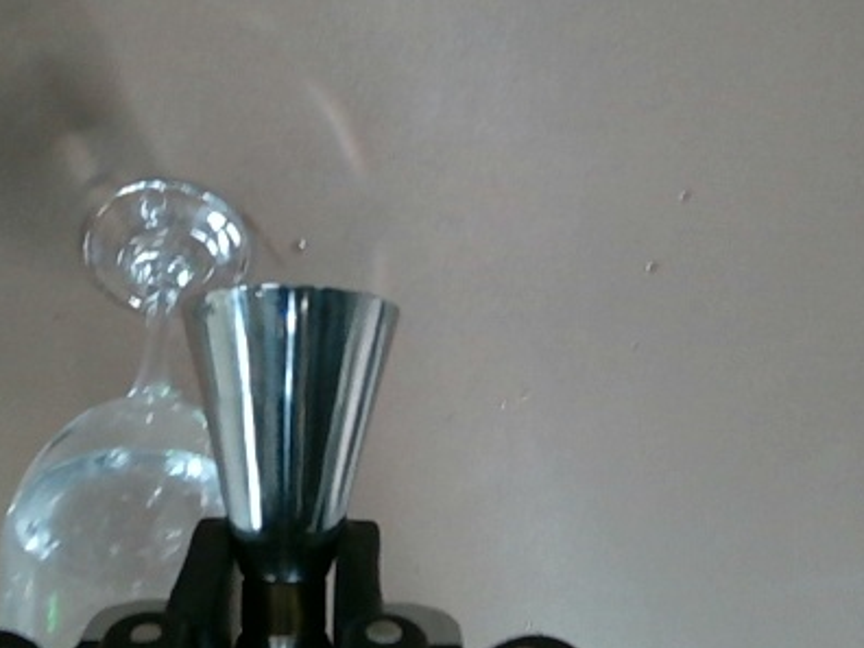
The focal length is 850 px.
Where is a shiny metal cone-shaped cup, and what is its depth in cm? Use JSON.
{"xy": [291, 356], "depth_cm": 13.6}
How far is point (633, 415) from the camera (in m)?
0.460
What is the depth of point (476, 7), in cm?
30.1
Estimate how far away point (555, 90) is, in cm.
32.6
